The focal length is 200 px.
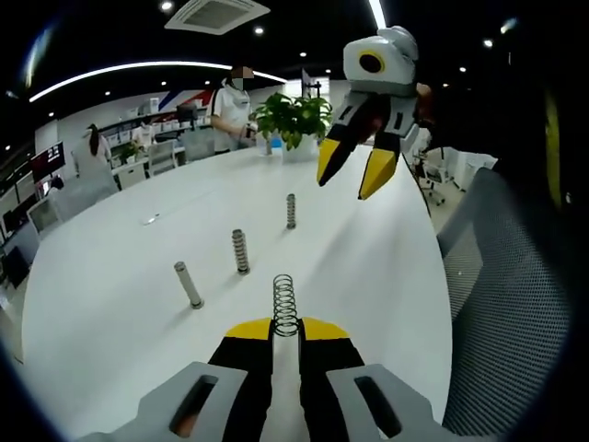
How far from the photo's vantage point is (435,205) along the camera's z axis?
2.511 m

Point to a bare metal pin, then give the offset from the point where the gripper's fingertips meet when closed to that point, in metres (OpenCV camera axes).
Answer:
(189, 284), offset (-0.105, -0.002, 0.057)

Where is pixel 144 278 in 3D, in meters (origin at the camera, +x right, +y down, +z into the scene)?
(-0.212, 0.072, 0.219)

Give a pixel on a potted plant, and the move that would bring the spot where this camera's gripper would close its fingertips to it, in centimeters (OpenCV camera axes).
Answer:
[293,115], offset (1.0, -53.1, 59.8)

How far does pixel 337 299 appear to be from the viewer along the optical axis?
0.199 meters

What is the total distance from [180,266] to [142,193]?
655mm

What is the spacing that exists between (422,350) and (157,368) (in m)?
0.254

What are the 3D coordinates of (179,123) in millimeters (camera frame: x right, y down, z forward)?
(-2936, -2814, 4046)

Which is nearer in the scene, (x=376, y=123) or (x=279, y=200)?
(x=376, y=123)

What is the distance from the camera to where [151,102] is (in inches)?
135.78

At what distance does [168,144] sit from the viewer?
2.369 meters

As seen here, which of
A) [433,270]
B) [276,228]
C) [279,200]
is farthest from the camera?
[279,200]

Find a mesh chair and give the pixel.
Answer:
[515,305]

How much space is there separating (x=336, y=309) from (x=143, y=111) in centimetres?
605.2

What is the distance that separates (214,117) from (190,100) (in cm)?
481.9

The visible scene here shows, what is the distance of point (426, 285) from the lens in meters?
0.201

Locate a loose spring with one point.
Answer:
(286, 305)

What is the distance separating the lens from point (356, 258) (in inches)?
10.24

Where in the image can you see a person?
[231, 110]

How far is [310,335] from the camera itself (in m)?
0.081

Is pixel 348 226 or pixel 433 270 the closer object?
pixel 433 270

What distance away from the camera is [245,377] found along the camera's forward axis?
5.1 centimetres
